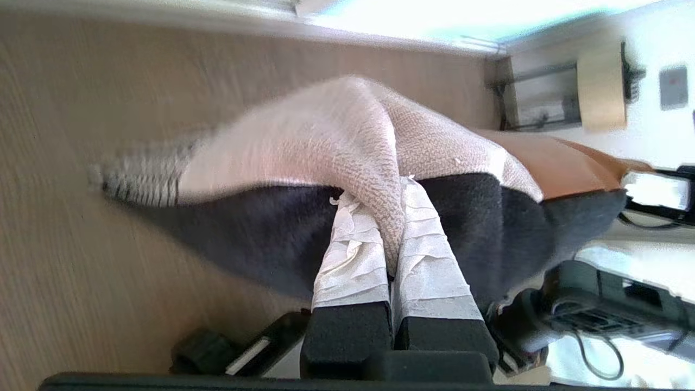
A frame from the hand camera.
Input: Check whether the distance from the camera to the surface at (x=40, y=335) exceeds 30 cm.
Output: Yes.
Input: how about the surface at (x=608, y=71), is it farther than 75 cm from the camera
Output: Yes.
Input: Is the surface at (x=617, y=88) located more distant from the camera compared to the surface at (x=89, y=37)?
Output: Yes.
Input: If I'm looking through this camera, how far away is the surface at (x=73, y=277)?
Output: 52.2 cm.
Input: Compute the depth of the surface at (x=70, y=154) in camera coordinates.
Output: 54.1 cm.
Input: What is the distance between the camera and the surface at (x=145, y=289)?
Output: 59.4 cm.
